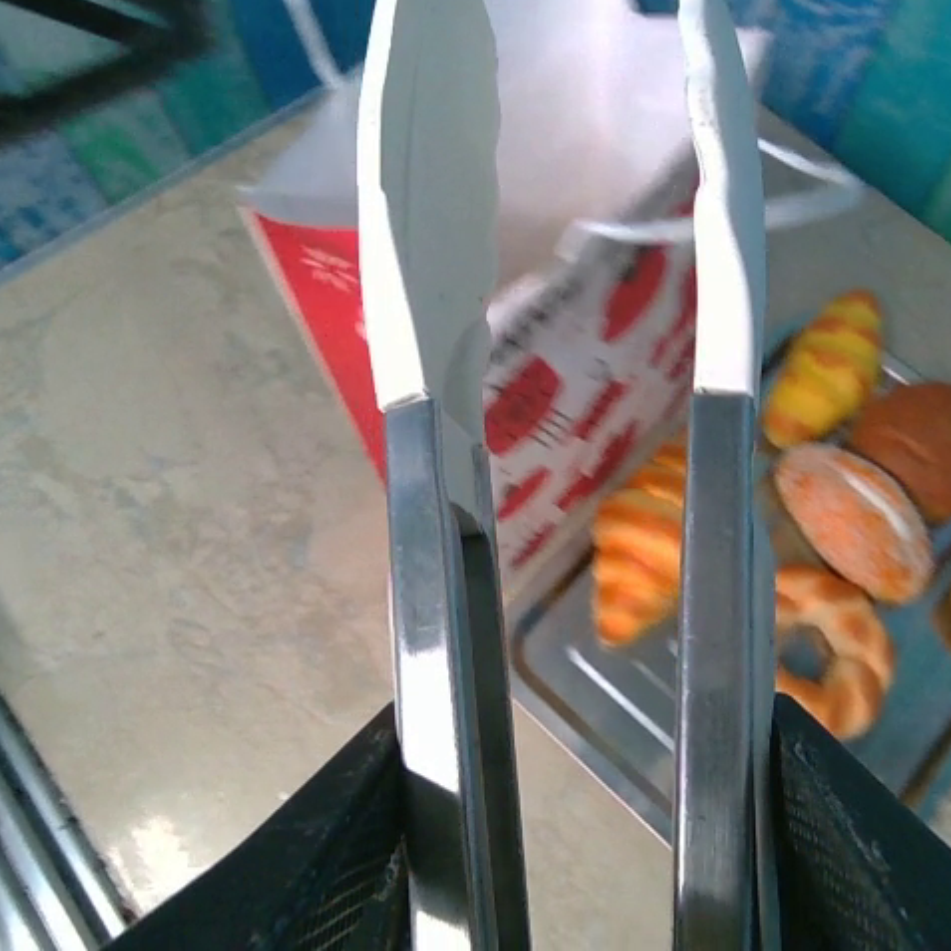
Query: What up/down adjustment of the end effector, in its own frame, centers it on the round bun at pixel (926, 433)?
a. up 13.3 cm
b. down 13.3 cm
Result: b. down 13.3 cm
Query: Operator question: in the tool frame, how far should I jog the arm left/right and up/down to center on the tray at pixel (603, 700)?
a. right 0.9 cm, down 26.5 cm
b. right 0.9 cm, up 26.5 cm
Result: a. right 0.9 cm, down 26.5 cm
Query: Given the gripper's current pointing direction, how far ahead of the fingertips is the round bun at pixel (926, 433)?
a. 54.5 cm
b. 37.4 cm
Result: b. 37.4 cm
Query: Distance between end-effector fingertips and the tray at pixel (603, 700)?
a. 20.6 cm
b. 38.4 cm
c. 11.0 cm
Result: b. 38.4 cm
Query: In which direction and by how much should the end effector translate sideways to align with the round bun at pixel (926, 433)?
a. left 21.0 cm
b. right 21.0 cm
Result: b. right 21.0 cm
